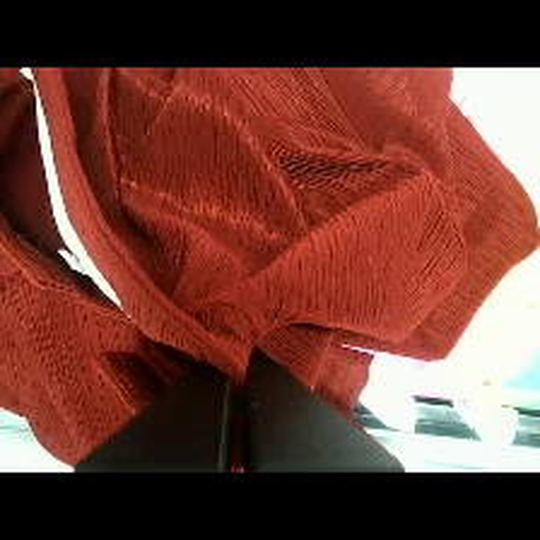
So how far away from us is point (517, 321) in this picture? Use cm.
around 32.8 centimeters
Estimate the camera's range to point (427, 408). Use cm.
around 35.8 centimeters
What is the true 3D distance from point (386, 389) to point (461, 386)? Use cm.
around 4.6 centimeters
